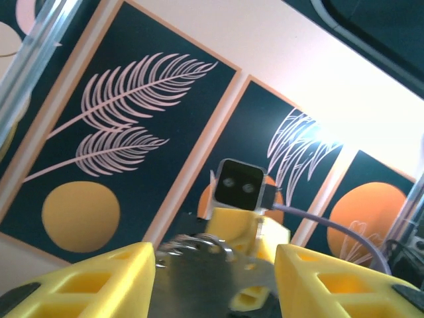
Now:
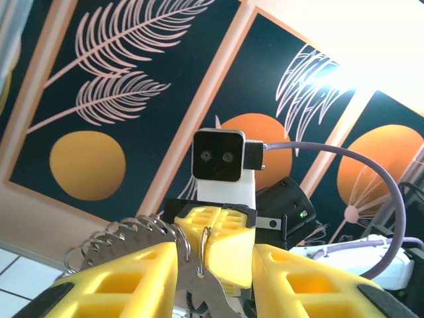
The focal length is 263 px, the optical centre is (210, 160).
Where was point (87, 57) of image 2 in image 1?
[92, 112]
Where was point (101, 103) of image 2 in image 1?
[101, 155]
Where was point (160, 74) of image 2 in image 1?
[160, 130]
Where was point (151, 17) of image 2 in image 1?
[154, 80]
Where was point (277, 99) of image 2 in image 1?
[268, 156]
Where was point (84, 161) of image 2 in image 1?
[78, 211]
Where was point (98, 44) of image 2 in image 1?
[103, 101]
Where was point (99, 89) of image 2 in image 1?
[100, 142]
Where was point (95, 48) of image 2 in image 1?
[100, 104]
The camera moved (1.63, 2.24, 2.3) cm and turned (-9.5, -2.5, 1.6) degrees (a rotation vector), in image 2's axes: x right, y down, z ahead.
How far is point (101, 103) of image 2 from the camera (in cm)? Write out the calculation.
Match in image 1: (101, 155)
Lens distortion: small
Without the rotation = (101, 155) rotated by (9.5, 2.5, -1.6) degrees = (112, 114)
Parallax in x = 112 - 101 = 11 px
Pixels from centre = 112 - 210 = -98 px
Depth = (focal length * move right - pixels from centre * move ahead) / parallax = (263 * 1.63 - (-98) * 2.3) / 11 = (428.69 - (-225.4)) / 11 = 654.09 / 11 = 59.5 cm
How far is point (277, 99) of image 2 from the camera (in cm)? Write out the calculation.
Match in image 1: (268, 156)
Lens distortion: small
Without the rotation = (268, 156) rotated by (9.5, 2.5, -1.6) degrees = (281, 110)
Parallax in y = 110 - 99 = 11 px
Pixels from centre = 110 - 160 = -50 px
Depth = (focal length * move down - pixels from centre * move ahead) / parallax = (263 * 2.24 - (-50) * 2.3) / 11 = (589.12 - (-115)) / 11 = 704.12 / 11 = 64.0 cm
